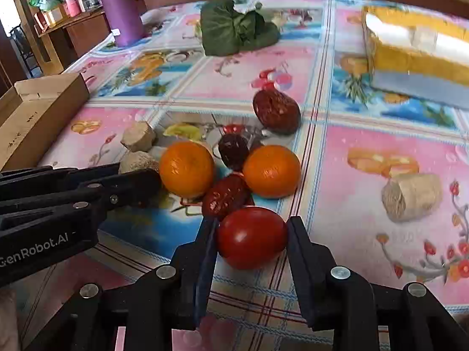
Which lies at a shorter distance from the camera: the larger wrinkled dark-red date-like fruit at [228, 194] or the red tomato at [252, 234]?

The red tomato.

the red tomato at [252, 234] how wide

3.1 cm.

